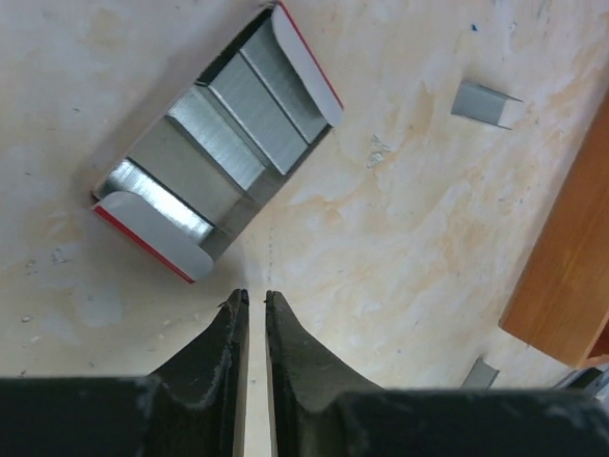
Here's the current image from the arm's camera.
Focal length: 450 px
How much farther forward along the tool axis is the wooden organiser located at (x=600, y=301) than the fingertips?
5.0 cm

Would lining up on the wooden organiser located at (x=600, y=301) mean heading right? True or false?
true

